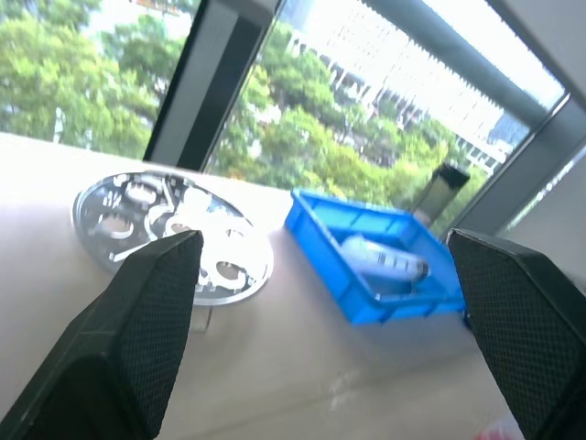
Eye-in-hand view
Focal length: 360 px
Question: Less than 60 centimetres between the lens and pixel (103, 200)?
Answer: yes

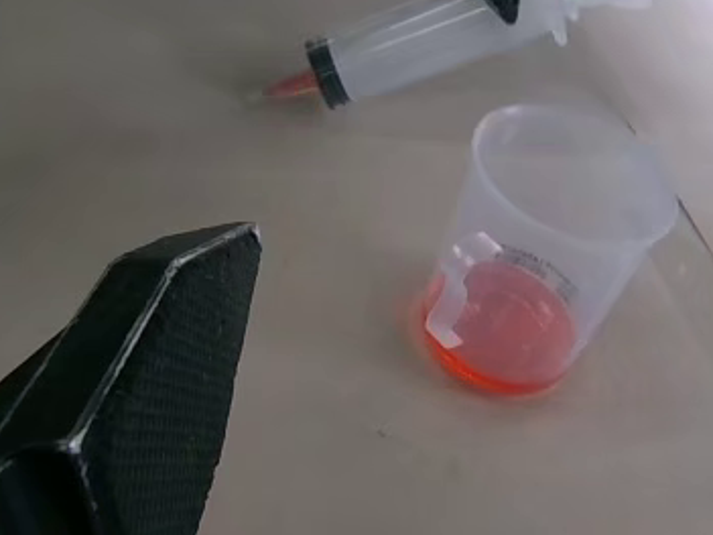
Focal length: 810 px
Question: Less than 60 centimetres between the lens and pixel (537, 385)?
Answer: yes

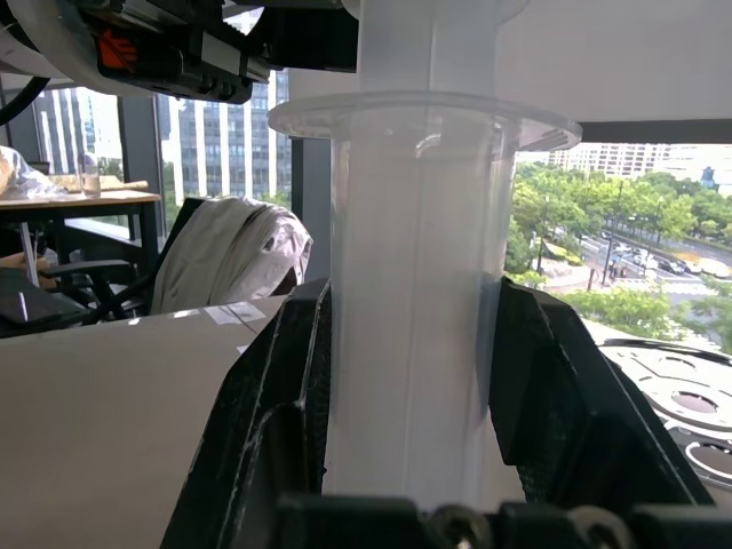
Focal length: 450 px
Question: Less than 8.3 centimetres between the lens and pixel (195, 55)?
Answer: no

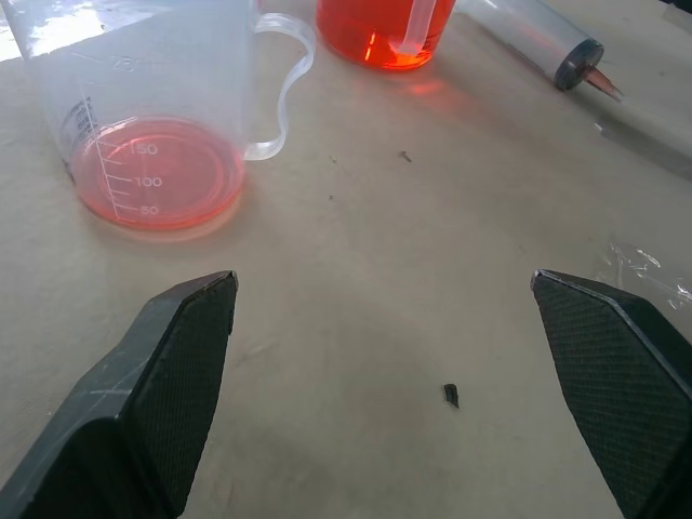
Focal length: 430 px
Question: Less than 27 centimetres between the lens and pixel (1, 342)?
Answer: yes

